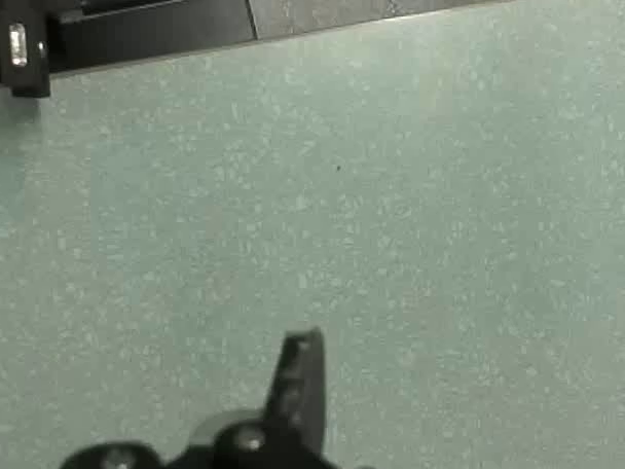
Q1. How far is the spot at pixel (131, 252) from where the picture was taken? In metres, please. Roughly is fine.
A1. 0.41 metres from the camera.

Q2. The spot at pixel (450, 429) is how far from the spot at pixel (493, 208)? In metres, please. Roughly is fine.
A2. Best guess: 0.14 metres.

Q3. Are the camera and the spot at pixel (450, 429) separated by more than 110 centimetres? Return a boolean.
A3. False

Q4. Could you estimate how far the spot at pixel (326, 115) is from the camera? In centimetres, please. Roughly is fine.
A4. 42 centimetres.

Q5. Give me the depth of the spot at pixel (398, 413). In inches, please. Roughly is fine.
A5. Its depth is about 17 inches.

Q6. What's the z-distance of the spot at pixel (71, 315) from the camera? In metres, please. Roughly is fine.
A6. 0.41 metres from the camera.

